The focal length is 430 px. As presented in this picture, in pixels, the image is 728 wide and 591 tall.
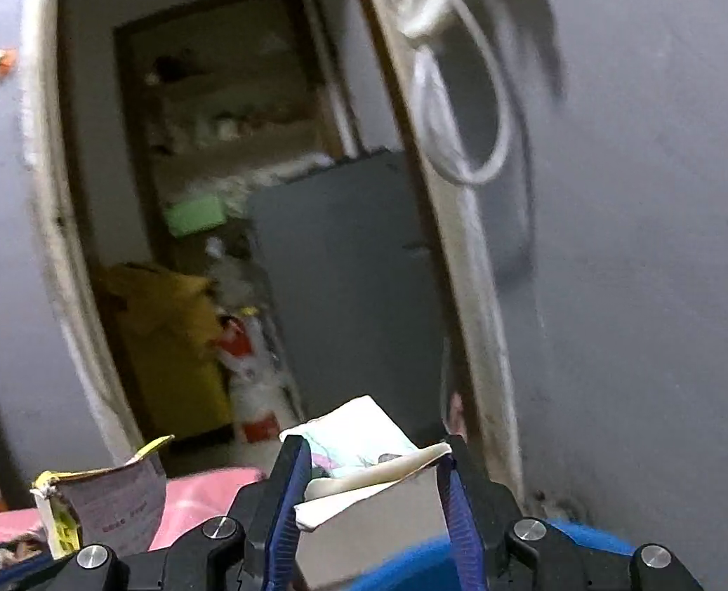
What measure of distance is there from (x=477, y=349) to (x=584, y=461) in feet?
1.043

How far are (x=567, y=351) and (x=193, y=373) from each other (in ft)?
4.414

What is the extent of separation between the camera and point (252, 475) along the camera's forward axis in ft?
1.229

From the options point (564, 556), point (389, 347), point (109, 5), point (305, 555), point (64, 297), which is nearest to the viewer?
point (564, 556)

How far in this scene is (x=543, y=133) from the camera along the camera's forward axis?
628 mm

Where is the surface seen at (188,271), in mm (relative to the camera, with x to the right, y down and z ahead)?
(-751, -114, 1747)

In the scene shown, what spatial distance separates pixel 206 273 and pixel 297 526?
5.577 feet

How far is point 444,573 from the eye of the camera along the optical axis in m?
0.312

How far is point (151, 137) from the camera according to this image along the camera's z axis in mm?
1750

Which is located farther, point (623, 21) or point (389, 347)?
point (389, 347)

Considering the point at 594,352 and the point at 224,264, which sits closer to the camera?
the point at 594,352

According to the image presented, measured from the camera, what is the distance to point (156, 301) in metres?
1.512

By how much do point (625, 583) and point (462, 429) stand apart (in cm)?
113.6

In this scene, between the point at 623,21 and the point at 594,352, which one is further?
the point at 594,352

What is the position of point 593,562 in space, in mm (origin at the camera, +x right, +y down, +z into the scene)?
(45, 51, 63)

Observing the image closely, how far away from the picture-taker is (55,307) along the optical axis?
61.6cm

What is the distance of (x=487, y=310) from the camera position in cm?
78.1

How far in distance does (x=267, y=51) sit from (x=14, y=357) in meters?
1.811

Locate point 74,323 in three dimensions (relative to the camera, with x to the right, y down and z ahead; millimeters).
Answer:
(-507, 37, 634)

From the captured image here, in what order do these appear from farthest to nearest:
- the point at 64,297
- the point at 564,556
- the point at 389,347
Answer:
the point at 389,347 → the point at 64,297 → the point at 564,556

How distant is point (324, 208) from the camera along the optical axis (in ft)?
3.514

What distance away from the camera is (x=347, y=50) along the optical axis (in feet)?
5.158

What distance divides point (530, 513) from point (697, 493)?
0.441 m
